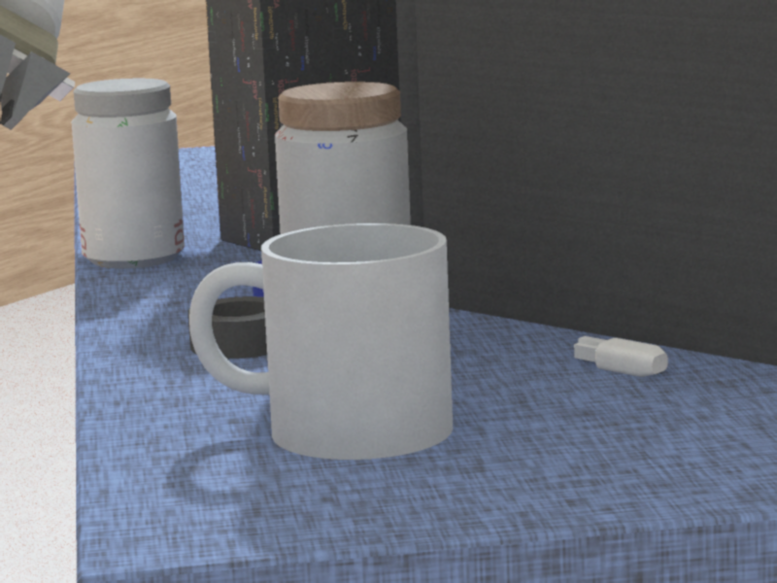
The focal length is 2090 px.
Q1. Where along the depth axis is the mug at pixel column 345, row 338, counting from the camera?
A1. About 0.861 m.

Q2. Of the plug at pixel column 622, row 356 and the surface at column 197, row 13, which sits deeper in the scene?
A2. The surface at column 197, row 13.

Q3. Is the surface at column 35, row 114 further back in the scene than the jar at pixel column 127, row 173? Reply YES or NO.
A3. YES.

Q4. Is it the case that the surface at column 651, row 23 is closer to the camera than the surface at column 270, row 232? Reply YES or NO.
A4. YES.

